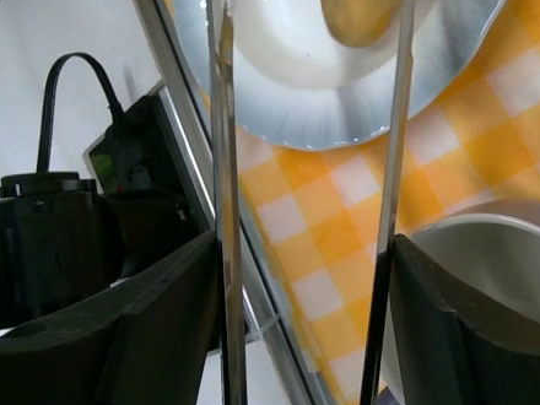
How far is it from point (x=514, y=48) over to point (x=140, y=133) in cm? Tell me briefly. My estimate is 27.3 cm.
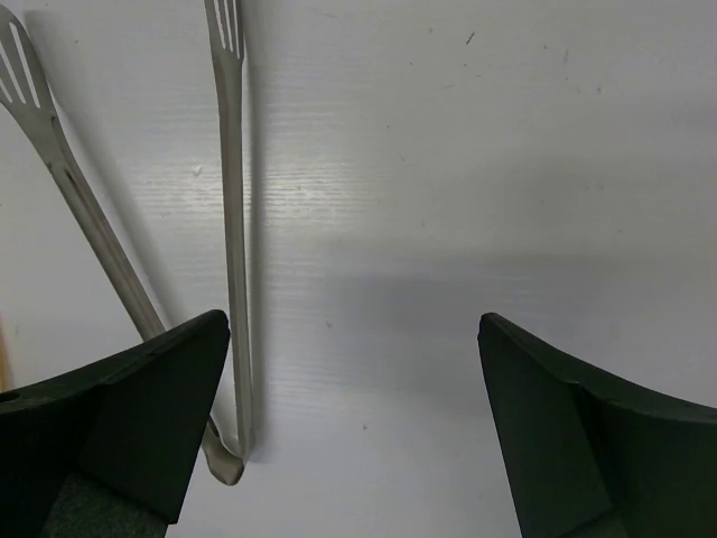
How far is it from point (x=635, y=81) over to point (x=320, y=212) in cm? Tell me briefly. My estimate is 16.6 cm.
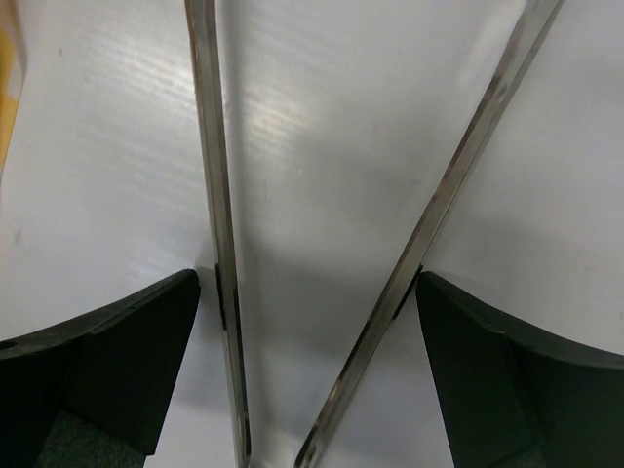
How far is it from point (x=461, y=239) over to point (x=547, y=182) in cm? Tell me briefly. My estimate is 3.7 cm.
